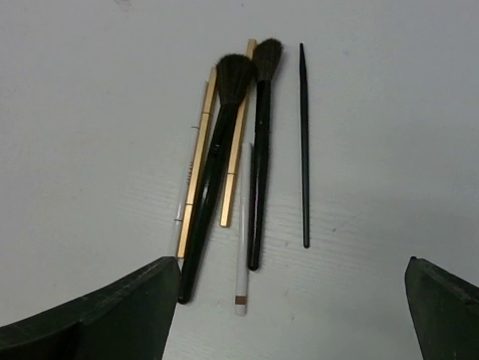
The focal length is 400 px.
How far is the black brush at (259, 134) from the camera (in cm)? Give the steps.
Real size ≈ 15.0 cm
Endpoints: (249, 236), (269, 39)
Size in pixels = √((269 - 249)² + (236 - 39)²) = 198 px
Depth = focal length · real size / size in pixels = 400 · 15.0 / 198 = 30.3 cm
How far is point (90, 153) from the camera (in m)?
0.313
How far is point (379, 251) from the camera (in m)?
0.279
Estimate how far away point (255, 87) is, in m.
0.309
